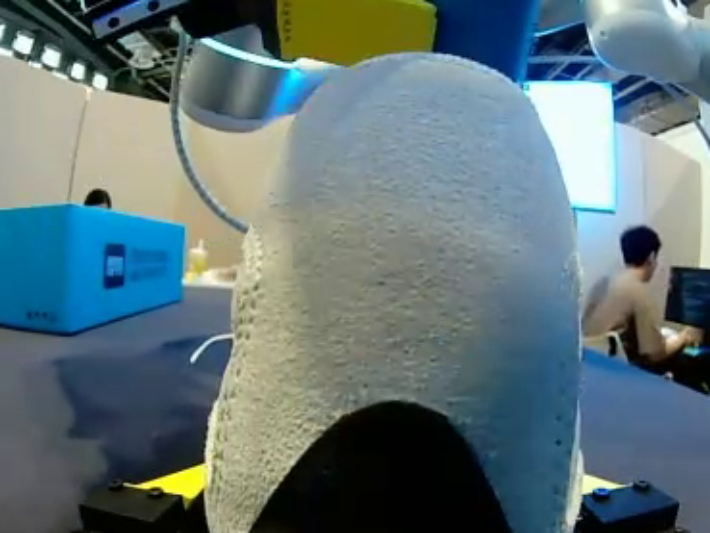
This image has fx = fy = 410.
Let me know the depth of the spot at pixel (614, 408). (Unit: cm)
24.9
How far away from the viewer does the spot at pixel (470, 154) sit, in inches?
2.3
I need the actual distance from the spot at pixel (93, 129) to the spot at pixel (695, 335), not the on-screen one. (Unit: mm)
3848
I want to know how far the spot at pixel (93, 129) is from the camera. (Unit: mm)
2086
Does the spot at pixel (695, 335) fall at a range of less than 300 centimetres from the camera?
yes
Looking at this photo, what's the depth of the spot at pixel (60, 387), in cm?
21.7
